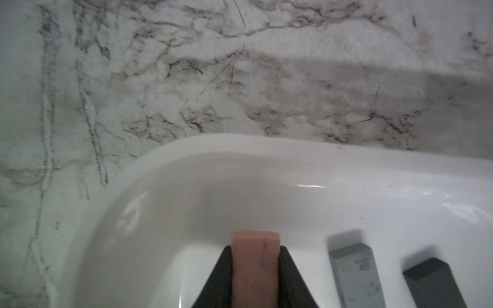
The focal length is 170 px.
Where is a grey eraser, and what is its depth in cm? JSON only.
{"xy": [355, 274], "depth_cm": 10.3}
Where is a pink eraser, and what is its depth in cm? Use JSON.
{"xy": [256, 269], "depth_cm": 7.7}
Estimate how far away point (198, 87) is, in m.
0.114
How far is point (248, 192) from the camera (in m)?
0.105
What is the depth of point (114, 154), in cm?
11.2
